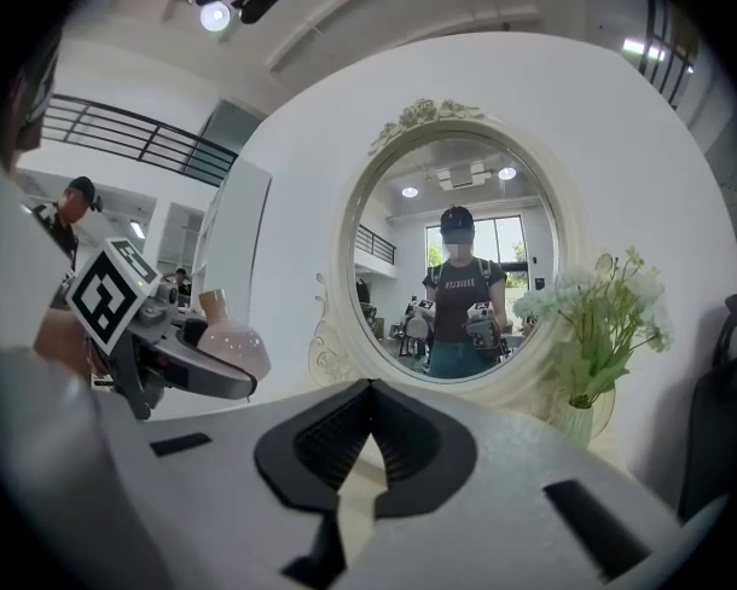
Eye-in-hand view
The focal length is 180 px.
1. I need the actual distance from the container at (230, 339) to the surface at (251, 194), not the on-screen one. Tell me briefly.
Around 116.2 centimetres, point to point.
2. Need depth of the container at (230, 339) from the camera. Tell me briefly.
14.6 centimetres, roughly.
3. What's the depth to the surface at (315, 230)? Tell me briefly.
57.0 centimetres.
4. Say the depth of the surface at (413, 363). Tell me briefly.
35.4 centimetres or so.
